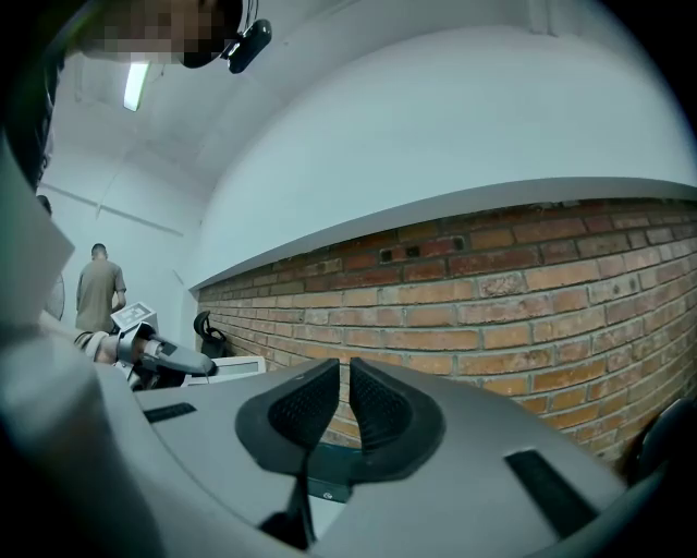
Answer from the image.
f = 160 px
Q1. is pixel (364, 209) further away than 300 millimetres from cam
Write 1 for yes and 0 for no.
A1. 1

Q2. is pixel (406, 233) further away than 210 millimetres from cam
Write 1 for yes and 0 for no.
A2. 1

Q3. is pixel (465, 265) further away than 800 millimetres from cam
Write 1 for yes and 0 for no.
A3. 0

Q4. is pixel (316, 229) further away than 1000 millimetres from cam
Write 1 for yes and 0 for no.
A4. 0

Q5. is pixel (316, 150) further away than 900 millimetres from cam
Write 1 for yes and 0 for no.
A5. 0

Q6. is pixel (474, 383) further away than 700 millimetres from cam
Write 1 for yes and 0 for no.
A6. 0

